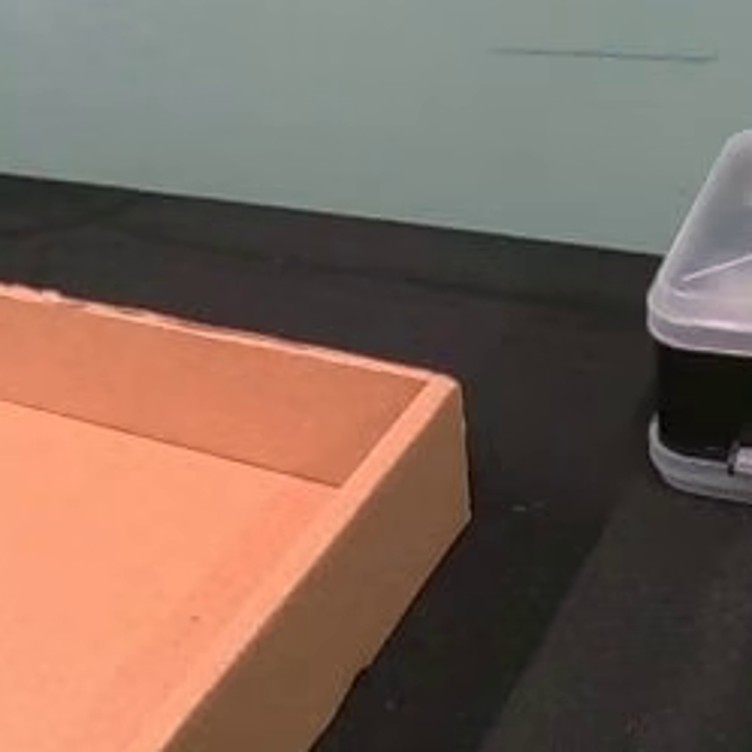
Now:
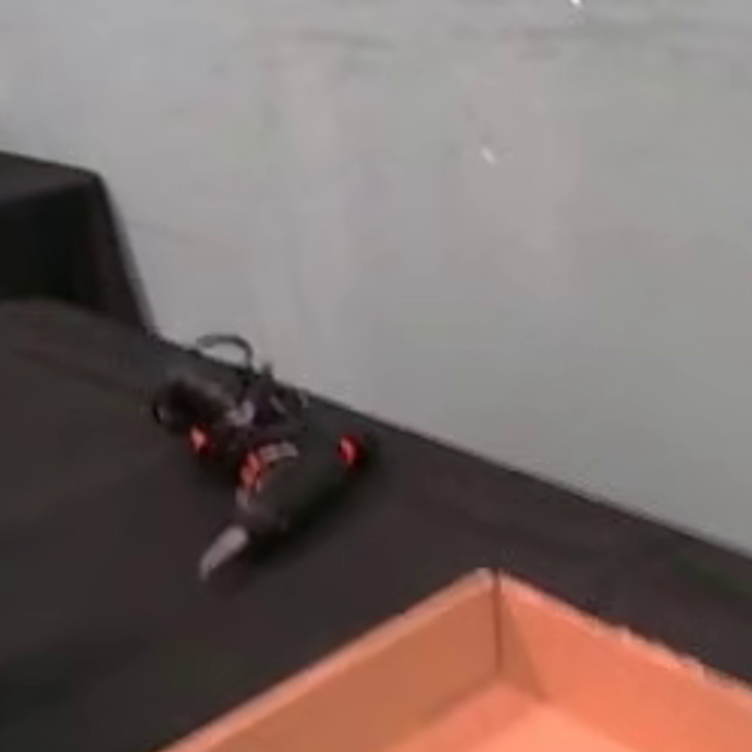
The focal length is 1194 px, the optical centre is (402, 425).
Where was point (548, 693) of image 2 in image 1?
out of view
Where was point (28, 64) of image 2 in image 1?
out of view
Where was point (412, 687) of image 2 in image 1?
out of view
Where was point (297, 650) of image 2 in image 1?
out of view
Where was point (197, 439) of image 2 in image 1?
out of view
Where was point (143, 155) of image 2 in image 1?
out of view
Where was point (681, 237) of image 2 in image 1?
out of view
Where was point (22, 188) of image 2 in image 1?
out of view
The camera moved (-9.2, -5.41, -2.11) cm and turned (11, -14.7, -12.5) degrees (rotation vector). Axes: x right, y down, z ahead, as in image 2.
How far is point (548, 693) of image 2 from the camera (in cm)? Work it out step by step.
Same point in image 1: out of view, so can't triangulate
Estimated depth ~ 39.7 cm
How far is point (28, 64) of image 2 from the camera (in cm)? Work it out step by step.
Same point in image 1: out of view, so can't triangulate
Estimated depth ~ 140.7 cm
